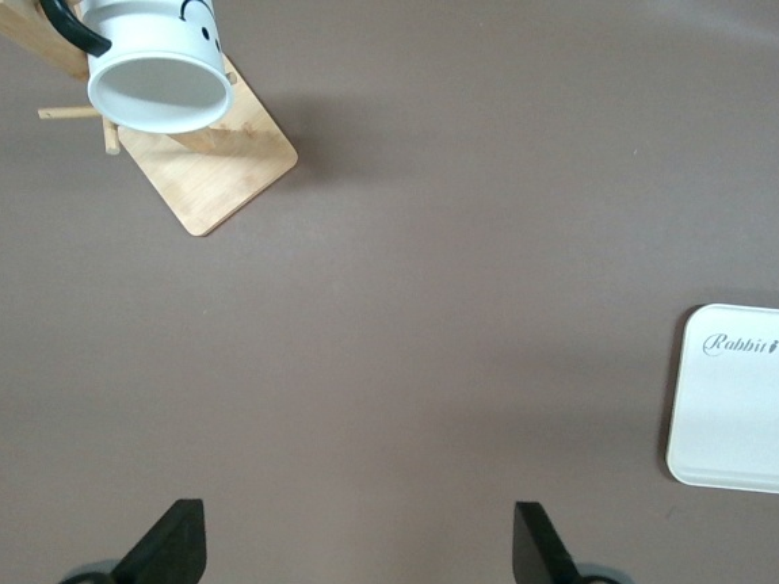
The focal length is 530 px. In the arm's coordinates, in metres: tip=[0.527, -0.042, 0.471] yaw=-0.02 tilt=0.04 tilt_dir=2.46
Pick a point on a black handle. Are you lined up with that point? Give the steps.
Black handle: at (72, 30)
Going straight down, the gripper lands at: (397, 358)
Error right in the picture ~ -0.177 m
Error up in the picture ~ 0.230 m
Picture right, in the arm's axes = (cos(yaw), sin(yaw)) = (cos(-0.02), sin(-0.02)) = (1.000, -0.020)
Picture up, in the arm's axes = (-sin(yaw), cos(yaw)) = (0.020, 1.000)
Move = error right * picture right + error up * picture up = -0.177 * (1.000, -0.020) + 0.230 * (0.020, 1.000) = (-0.172, 0.234) m
Target = tip + move = (0.527, -0.042) + (-0.172, 0.234) = (0.355, 0.192) m
Distance to move = sqrt((-0.172)**2 + 0.234**2) = 0.290 m
Lined up (within 0.02 m)? 0.290 >= 0.02, so no
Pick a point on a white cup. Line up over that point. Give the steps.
White cup: at (157, 67)
Going straight down, the gripper lands at: (397, 358)
Error right in the picture ~ -0.140 m
Error up in the picture ~ 0.220 m
Picture right, in the arm's axes = (cos(yaw), sin(yaw)) = (cos(-0.02), sin(-0.02)) = (1.000, -0.020)
Picture up, in the arm's axes = (-sin(yaw), cos(yaw)) = (0.020, 1.000)
Move = error right * picture right + error up * picture up = -0.140 * (1.000, -0.020) + 0.220 * (0.020, 1.000) = (-0.136, 0.223) m
Target = tip + move = (0.527, -0.042) + (-0.136, 0.223) = (0.391, 0.181) m
Distance to move = sqrt((-0.136)**2 + 0.223**2) = 0.261 m
Lined up already (within 0.02 m)? 0.261 >= 0.02, so no
